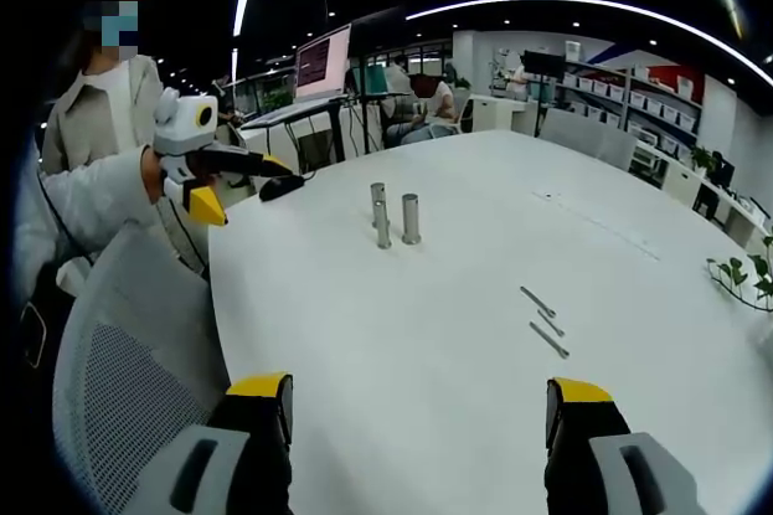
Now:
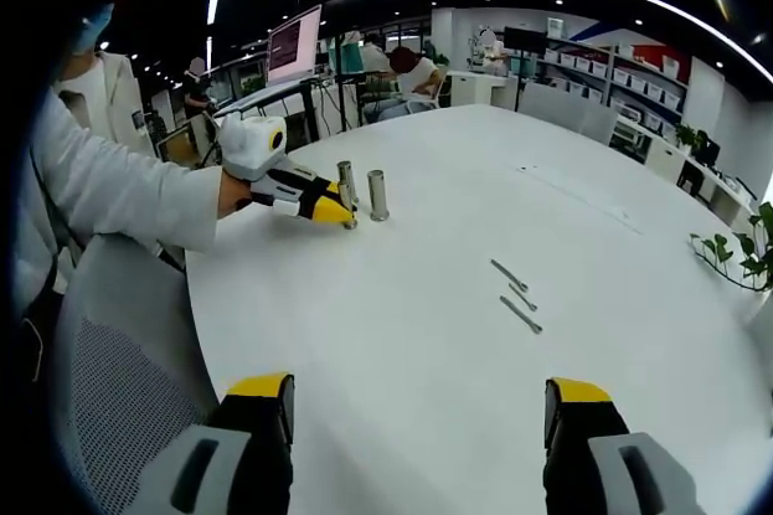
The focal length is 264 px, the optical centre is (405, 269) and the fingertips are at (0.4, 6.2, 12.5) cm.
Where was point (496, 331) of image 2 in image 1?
[525, 355]
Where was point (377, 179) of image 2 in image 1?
[411, 203]
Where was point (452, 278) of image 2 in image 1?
[483, 303]
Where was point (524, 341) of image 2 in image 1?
[546, 363]
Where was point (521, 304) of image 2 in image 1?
[549, 329]
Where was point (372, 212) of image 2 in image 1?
[404, 235]
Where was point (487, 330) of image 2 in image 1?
[516, 354]
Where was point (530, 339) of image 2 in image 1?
[555, 362]
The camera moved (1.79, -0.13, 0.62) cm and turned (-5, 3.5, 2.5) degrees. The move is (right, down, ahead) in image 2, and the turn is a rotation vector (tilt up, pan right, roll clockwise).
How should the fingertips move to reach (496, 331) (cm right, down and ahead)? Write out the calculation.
In image 1: (525, 355)
Lens distortion: too large to triangulate
Estimated depth ≈ 21.9 cm
Right of the camera ≈ 8.1 cm
Down from the camera ≈ 5.5 cm
From the fingertips = (right, down, depth) - fingertips = (8.1, 5.5, 21.9) - (0.4, 6.2, 12.5) = (7.7, -0.7, 9.4) cm
Between the fingers? no
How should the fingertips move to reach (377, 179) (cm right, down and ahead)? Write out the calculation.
In image 1: (411, 203)
Lens distortion: too large to triangulate
Estimated depth ≈ 30.3 cm
Right of the camera ≈ -3.3 cm
Down from the camera ≈ -10.8 cm
From the fingertips = (right, down, depth) - fingertips = (-3.3, -10.8, 30.3) - (0.4, 6.2, 12.5) = (-3.7, -17.0, 17.8) cm
Between the fingers? no
